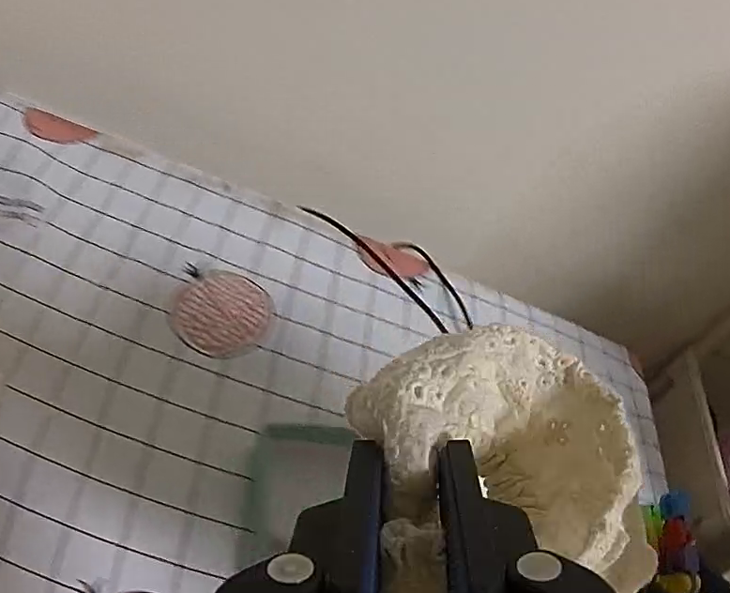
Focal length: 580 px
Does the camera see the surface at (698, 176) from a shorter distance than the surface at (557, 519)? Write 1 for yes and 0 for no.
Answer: 0
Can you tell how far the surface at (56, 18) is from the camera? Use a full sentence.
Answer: The range from the camera to the surface at (56, 18) is 38.4 cm.
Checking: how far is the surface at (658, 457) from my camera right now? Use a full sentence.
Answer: The range from the camera to the surface at (658, 457) is 44.2 cm.
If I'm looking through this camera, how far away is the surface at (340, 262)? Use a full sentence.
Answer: The estimated depth of the surface at (340, 262) from the camera is 42.9 cm.
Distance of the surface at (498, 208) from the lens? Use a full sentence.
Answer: Looking through the camera, the surface at (498, 208) is about 48.3 cm away.
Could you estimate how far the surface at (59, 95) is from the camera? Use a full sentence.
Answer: Along the camera's viewing axis, the surface at (59, 95) is 42.1 cm out.
